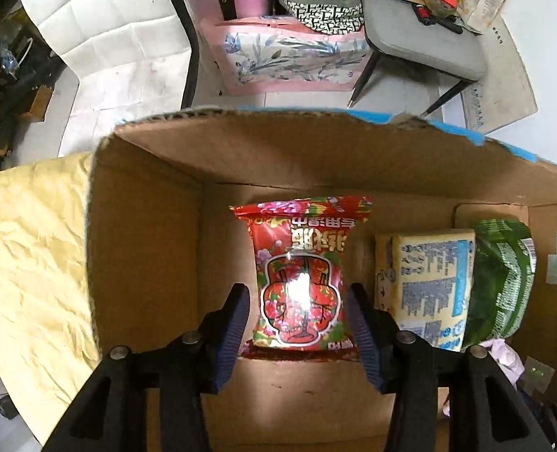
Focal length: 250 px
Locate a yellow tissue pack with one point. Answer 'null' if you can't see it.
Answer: (430, 284)
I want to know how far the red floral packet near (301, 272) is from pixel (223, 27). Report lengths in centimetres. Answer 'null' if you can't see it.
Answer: ~77.2cm
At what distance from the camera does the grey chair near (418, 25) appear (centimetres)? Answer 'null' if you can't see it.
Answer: ~47.6cm
